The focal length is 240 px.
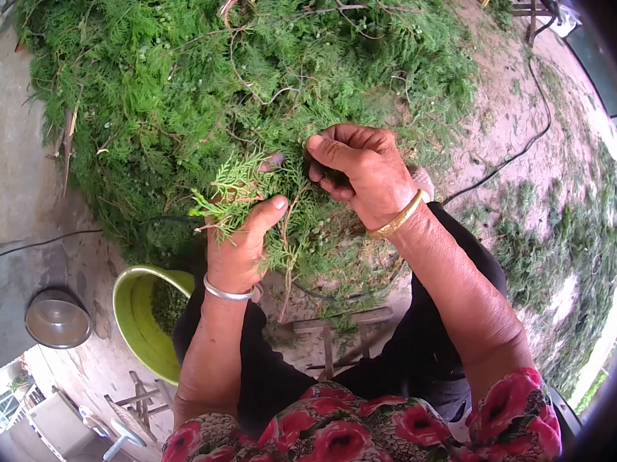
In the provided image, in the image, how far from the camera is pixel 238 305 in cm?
23.8

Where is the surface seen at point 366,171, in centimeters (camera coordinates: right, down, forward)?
(4.3, -4.3, 16.9)

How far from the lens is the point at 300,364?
75.2 cm

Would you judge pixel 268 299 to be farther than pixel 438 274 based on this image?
Yes

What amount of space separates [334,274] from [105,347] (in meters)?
1.36

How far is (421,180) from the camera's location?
59.3cm

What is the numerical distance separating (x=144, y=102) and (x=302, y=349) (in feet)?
2.78

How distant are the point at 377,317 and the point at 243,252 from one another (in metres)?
0.61

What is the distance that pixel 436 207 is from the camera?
1.287ft

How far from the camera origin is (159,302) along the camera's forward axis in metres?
0.73

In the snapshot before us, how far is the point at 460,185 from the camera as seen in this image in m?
0.63

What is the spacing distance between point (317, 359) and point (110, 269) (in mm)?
954

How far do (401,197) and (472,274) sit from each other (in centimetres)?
10.7

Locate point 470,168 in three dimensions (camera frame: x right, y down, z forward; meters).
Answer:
(0.519, -0.188, 0.601)

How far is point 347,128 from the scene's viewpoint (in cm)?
20.0

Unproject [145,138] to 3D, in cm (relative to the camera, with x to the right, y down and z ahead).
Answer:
(-35.5, -20.4, 40.5)

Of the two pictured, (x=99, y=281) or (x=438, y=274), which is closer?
(x=438, y=274)

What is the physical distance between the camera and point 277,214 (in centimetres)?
21.8

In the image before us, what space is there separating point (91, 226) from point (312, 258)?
994 mm

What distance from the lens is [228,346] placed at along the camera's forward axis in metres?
0.24
